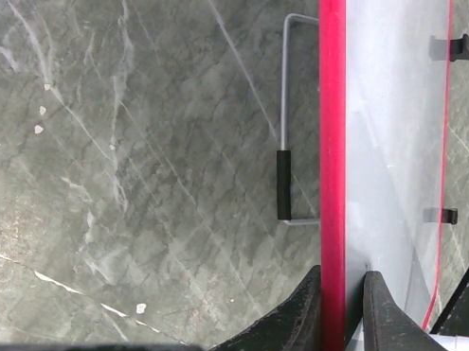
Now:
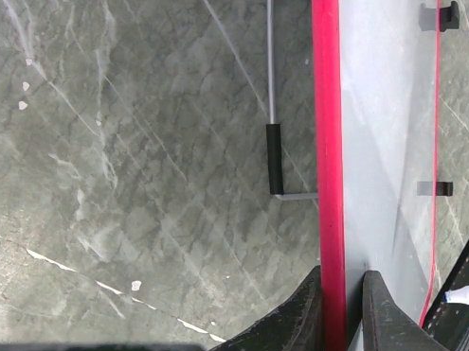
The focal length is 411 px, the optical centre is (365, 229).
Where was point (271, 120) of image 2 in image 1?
[282, 146]
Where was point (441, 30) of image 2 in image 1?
[451, 60]
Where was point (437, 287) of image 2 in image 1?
[437, 311]
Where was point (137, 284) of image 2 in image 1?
[142, 306]
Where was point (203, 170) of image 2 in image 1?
[212, 195]
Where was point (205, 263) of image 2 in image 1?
[210, 287]
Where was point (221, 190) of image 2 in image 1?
[229, 215]
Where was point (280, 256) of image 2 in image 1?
[285, 280]
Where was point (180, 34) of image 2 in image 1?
[196, 61]
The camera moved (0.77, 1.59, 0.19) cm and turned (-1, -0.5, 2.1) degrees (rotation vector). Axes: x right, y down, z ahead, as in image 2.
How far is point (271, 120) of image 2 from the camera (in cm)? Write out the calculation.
In image 1: (282, 146)
Lens distortion: small
Without the rotation = (282, 146) rotated by (1, 0.5, -2.1) degrees = (282, 142)
Disparity in y = 142 - 120 = 22 px
Pixels from centre = 142 - 229 = -87 px
Depth = (focal length * move down - pixels from centre * move ahead) / disparity = (411 * 1.59 - (-87) * 0.19) / 22 = (653.49 - (-16.53)) / 22 = 670.02 / 22 = 30.5 cm
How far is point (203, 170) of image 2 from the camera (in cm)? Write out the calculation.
In image 1: (212, 195)
Lens distortion: small
Without the rotation = (212, 195) rotated by (1, 0.5, -2.1) degrees = (215, 193)
Disparity in y = 193 - 170 = 23 px
Pixels from centre = 193 - 229 = -36 px
Depth = (focal length * move down - pixels from centre * move ahead) / disparity = (411 * 1.59 - (-36) * 0.19) / 23 = (653.49 - (-6.84)) / 23 = 660.33 / 23 = 28.7 cm
